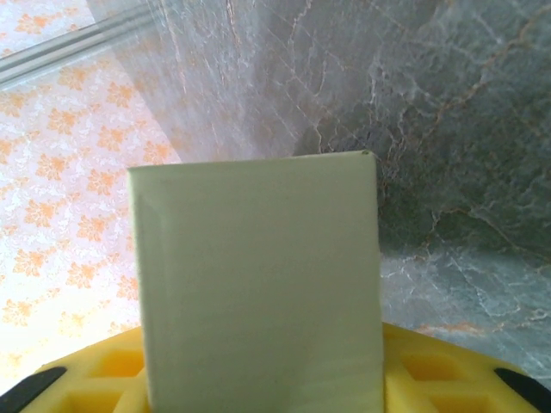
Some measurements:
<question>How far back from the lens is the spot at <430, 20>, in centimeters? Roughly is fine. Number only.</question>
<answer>7</answer>
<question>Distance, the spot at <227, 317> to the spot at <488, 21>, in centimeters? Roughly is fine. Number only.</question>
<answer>7</answer>
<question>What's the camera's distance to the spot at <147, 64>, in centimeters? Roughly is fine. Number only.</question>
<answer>40</answer>
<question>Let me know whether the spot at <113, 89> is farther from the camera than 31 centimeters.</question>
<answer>Yes</answer>
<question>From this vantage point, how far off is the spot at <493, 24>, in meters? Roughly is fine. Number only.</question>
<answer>0.06</answer>
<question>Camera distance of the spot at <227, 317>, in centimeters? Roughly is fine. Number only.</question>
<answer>6</answer>
